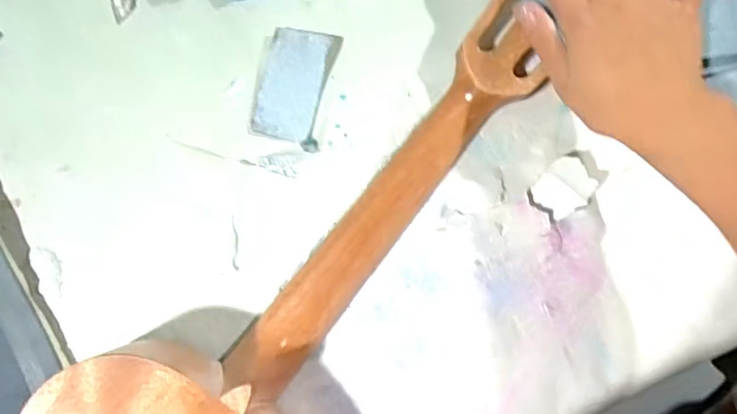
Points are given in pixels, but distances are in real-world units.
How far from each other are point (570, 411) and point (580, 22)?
251 millimetres

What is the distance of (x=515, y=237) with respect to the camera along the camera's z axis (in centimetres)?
38.4

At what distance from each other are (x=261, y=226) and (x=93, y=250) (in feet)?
0.383

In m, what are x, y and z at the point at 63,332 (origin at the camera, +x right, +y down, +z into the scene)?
(-0.207, 0.085, 0.378)

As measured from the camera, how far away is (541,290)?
38.1 cm

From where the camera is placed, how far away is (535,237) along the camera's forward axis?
1.246 ft

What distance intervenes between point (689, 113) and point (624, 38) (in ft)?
0.183

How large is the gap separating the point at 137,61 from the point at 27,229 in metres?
0.139

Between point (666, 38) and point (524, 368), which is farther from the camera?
point (524, 368)

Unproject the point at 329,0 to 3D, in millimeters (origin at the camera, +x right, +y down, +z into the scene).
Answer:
(-28, -149, 403)

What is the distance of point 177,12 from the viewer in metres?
0.398

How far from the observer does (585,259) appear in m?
0.384

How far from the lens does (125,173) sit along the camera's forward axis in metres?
0.389

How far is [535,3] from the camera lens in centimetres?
34.5

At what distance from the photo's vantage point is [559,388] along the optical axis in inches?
14.76

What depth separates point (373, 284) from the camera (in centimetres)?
38.5

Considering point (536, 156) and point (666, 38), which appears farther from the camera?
point (536, 156)

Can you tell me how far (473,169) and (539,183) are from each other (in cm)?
4.6

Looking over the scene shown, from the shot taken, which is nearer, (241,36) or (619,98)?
(619,98)

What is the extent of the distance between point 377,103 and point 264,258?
0.440 ft

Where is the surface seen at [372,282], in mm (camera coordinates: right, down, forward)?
(3, 52, 385)
